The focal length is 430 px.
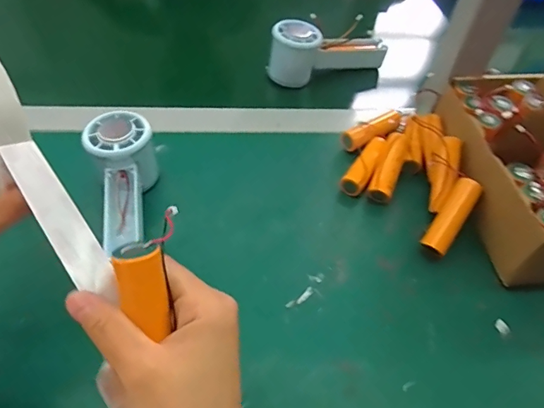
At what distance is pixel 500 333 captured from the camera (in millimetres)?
346

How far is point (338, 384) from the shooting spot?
0.314 meters

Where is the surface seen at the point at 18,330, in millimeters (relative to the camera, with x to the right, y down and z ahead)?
(-201, 100, 343)

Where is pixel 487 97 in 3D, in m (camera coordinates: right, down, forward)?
(0.204, -0.101, 0.411)

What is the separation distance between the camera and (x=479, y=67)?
0.431 meters

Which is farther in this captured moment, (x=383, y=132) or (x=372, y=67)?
(x=372, y=67)

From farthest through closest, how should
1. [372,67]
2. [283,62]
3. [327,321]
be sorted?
[372,67] → [283,62] → [327,321]

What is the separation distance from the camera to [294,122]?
1.634ft

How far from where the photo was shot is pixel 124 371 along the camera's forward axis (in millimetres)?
186

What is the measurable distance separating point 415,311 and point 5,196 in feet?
0.996

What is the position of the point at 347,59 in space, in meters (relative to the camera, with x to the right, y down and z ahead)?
(0.094, -0.181, 0.542)

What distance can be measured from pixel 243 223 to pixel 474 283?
0.210 metres

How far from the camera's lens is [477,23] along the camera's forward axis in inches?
15.59

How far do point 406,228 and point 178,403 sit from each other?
28.3cm

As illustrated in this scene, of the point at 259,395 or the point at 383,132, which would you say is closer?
the point at 259,395

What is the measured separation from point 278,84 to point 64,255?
37.1 cm

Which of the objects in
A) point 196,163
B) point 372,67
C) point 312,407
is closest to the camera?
point 312,407

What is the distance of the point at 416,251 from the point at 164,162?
0.843ft

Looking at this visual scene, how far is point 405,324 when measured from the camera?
0.347 metres

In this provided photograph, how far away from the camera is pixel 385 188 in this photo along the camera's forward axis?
402mm

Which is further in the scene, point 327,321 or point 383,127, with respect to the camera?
point 383,127

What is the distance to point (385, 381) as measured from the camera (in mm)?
316

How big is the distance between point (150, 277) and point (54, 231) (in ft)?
0.235
